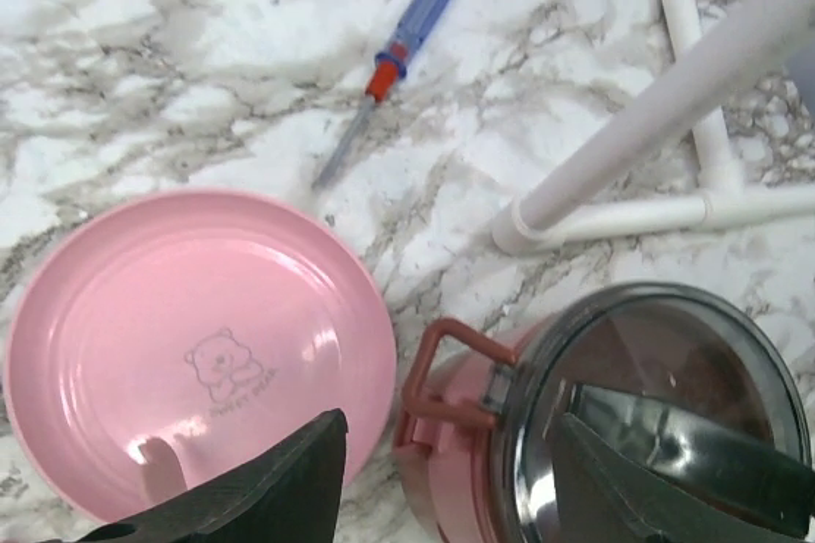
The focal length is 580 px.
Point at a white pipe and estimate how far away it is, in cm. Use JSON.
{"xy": [770, 24], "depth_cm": 18.6}
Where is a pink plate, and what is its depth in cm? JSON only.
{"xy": [200, 320], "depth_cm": 33.8}
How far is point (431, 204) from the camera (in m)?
0.40
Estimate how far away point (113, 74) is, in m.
0.34
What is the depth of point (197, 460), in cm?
33.0
